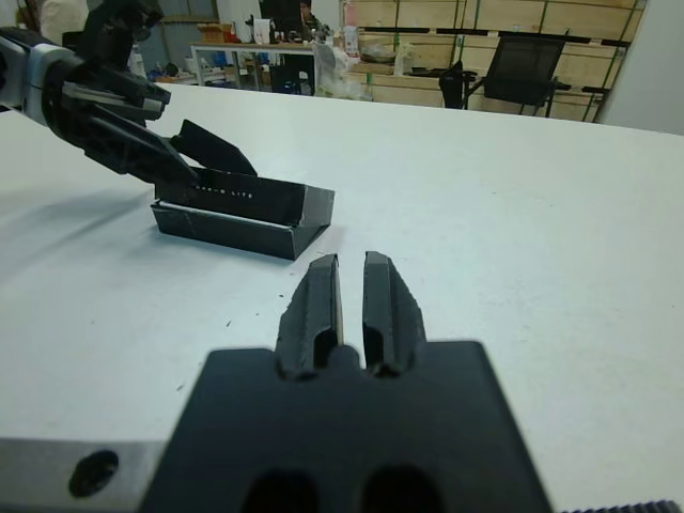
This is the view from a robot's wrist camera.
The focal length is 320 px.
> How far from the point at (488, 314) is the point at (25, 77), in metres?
The distance is about 0.359 metres.
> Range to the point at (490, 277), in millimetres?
Roughly 205 millimetres.
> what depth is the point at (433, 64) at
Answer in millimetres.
About 2333 millimetres from the camera.
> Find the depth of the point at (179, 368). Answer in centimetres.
The camera is 14.4 centimetres from the point at (179, 368).
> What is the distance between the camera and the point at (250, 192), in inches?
I'd say 8.4 inches.
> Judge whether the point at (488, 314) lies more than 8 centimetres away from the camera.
Yep
